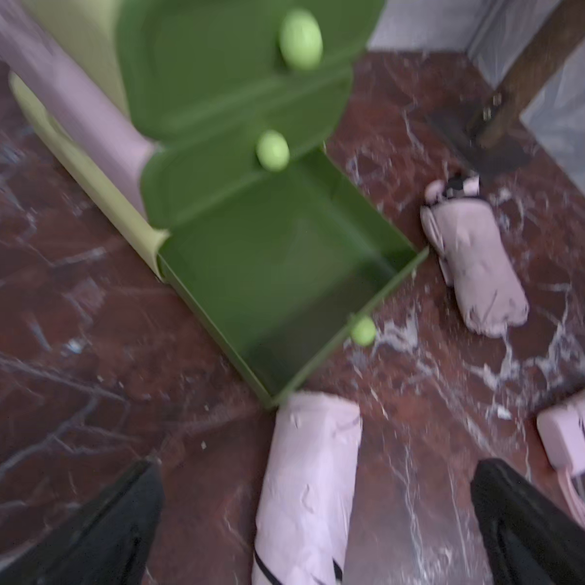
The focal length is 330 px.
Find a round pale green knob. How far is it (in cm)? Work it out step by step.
Pixel: (300, 35)
Endpoints: (279, 39), (321, 39)
Size in the image = 321 − 279 = 42 px
True size ≈ 2.3 cm
Distance = focal length × true size / size in the image = 330 × 2.3 / 42 = 18.1 cm
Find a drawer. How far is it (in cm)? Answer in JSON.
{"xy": [189, 64], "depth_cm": 15.0}
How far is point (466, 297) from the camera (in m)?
0.340
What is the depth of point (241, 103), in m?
0.191
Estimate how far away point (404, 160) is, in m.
0.467
